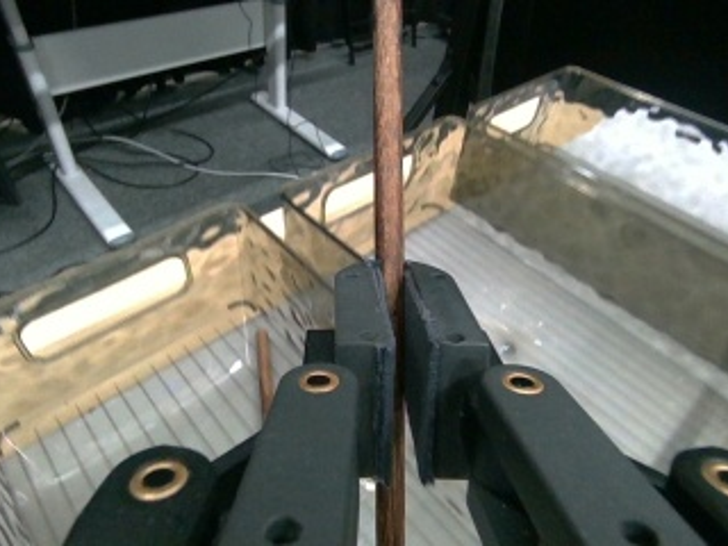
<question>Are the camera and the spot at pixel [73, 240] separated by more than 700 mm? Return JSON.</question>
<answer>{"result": true}</answer>
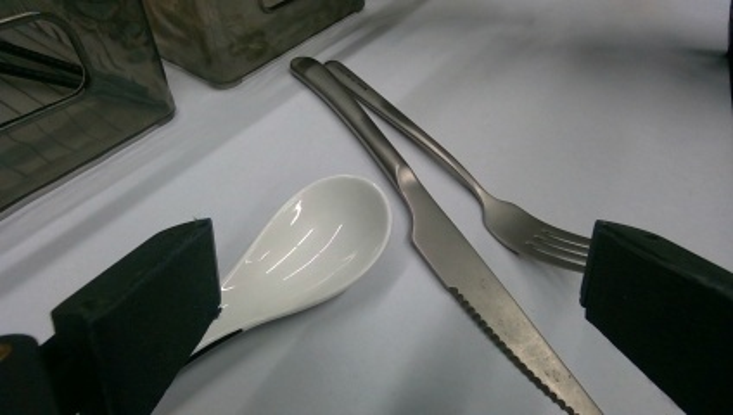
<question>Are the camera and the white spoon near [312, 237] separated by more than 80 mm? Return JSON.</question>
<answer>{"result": true}</answer>
